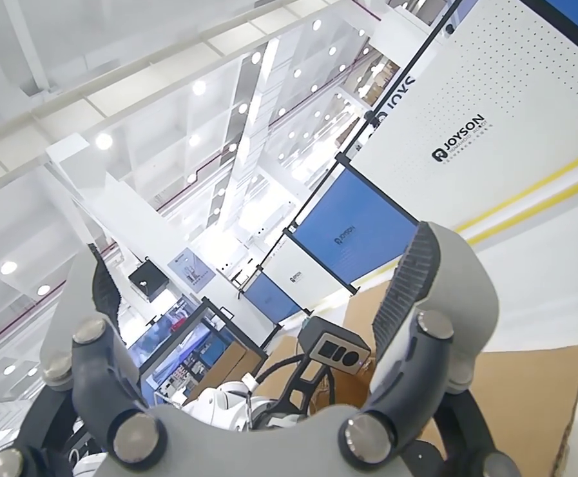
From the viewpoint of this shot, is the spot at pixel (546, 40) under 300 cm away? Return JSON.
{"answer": true}
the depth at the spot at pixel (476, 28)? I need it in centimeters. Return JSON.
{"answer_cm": 147.0}
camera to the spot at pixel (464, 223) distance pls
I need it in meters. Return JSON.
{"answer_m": 2.020}
